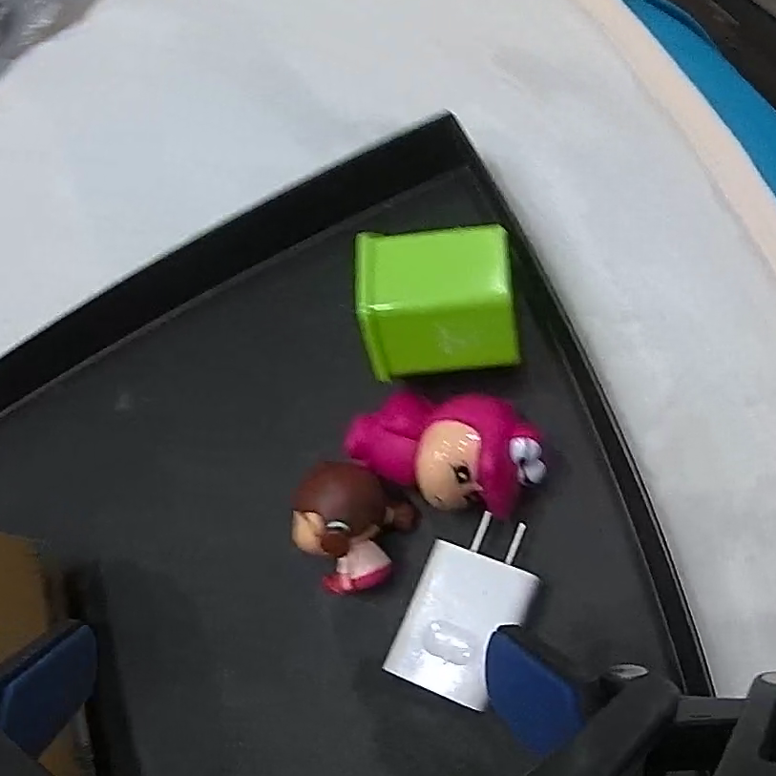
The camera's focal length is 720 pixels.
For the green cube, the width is 48 mm.
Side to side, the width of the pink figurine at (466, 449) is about 34 mm.
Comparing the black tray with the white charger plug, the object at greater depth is the black tray.
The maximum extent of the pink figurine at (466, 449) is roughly 65 mm.
